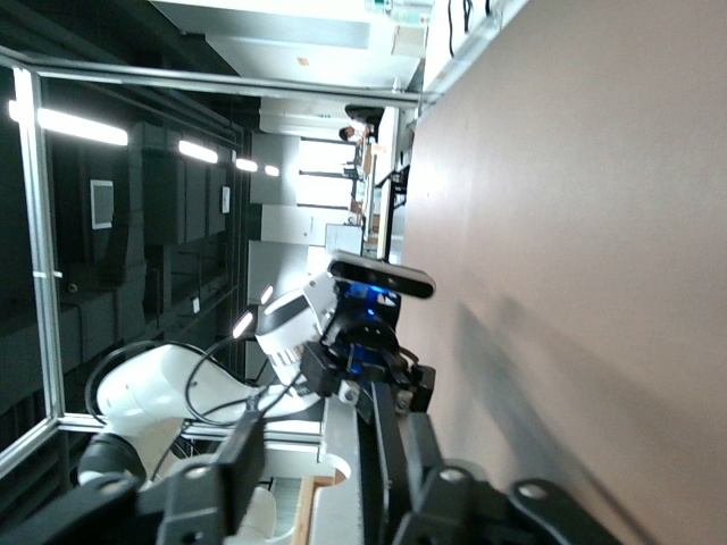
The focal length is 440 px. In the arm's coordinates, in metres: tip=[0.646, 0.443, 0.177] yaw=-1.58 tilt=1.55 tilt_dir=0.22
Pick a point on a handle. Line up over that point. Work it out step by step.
Handle: at (387, 444)
Going straight down, the gripper lands at: (337, 434)
Error right in the image: about -0.021 m (as if seen from straight overhead; perspective puts the point's pixel right of the landing spot)
Error up in the image: about 0.019 m (as if seen from straight overhead; perspective puts the point's pixel below the landing spot)
Image right, in the arm's axes = (cos(yaw), sin(yaw)) = (cos(-1.58), sin(-1.58)) = (-0.009, -1.000)
Image up, in the arm's axes = (-sin(yaw), cos(yaw)) = (1.000, -0.009)
Move = error right * image right + error up * image up = -0.021 * (-0.009, -1.000) + 0.019 * (1.000, -0.009) = (0.019, 0.021) m
Target = tip + move = (0.646, 0.443) + (0.019, 0.021) = (0.665, 0.464) m
Distance to move = sqrt(0.019^2 + 0.021^2) = 0.028 m
Lined up before the move (within 0.02 m)? 0.028 >= 0.02, so no
